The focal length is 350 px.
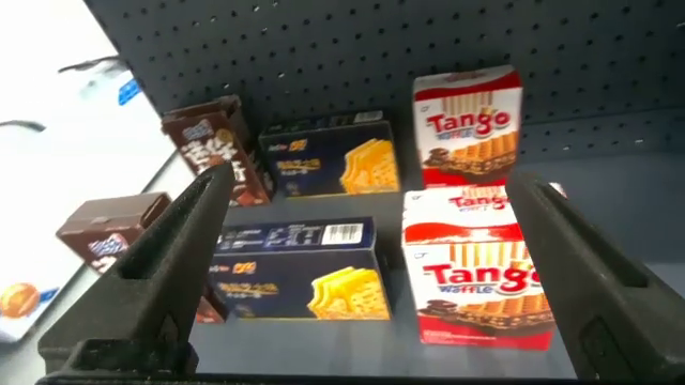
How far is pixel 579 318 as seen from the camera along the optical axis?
8.5 centimetres

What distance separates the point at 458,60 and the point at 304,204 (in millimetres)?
263

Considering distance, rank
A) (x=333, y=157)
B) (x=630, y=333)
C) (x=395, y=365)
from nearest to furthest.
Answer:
(x=630, y=333) < (x=395, y=365) < (x=333, y=157)

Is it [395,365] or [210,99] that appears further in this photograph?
[210,99]

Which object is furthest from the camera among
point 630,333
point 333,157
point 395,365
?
point 333,157

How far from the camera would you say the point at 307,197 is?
492 mm

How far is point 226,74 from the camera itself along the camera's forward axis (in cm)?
42.9

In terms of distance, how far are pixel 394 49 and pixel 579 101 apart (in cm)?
22.5

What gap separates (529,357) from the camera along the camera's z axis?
0.944 feet

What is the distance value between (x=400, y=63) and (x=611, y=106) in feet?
0.822

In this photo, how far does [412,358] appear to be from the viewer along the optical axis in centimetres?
30.8

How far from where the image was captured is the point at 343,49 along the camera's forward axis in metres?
0.395

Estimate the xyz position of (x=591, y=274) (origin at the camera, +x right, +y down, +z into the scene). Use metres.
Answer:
(0.057, 0.018, 0.080)

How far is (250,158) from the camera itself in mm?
451

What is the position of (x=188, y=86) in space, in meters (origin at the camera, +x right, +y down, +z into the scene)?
(-0.196, -0.139, 0.447)

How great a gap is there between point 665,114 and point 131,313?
54.3 cm

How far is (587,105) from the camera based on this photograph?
40.8 cm

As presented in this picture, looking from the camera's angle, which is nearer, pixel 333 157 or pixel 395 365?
pixel 395 365

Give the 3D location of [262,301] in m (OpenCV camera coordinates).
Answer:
(-0.078, 0.104, 0.345)

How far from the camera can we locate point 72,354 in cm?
6.1

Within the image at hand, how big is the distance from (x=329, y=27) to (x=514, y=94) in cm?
20.4

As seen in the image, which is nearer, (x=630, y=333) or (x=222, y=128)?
(x=630, y=333)

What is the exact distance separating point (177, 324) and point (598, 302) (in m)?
0.096
